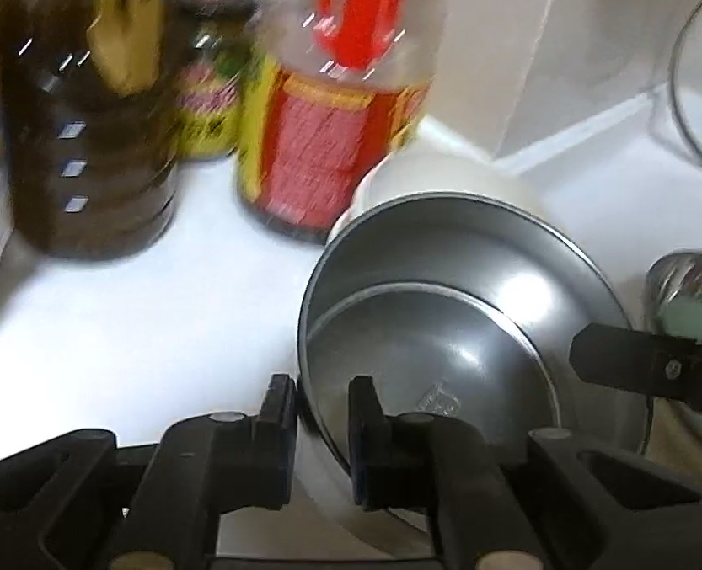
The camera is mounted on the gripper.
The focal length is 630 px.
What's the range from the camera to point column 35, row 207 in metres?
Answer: 0.321 m
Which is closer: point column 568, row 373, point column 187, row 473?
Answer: point column 187, row 473
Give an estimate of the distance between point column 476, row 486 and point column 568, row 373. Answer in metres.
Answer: 0.131 m
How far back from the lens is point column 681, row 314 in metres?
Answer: 0.387 m
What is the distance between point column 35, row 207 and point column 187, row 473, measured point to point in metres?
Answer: 0.292 m
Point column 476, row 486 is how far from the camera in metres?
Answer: 0.082 m
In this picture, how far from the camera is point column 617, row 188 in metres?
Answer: 0.566 m
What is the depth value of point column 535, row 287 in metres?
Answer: 0.203 m
